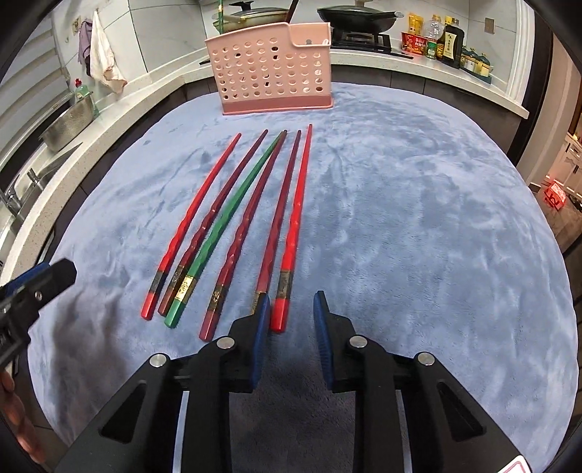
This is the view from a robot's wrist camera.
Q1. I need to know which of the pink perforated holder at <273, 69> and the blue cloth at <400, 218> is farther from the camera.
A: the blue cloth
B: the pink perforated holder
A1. B

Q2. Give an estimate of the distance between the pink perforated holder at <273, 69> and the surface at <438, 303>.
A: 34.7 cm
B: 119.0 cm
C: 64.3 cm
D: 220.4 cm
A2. A

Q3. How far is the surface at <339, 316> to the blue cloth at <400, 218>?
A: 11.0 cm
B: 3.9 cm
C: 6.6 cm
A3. A

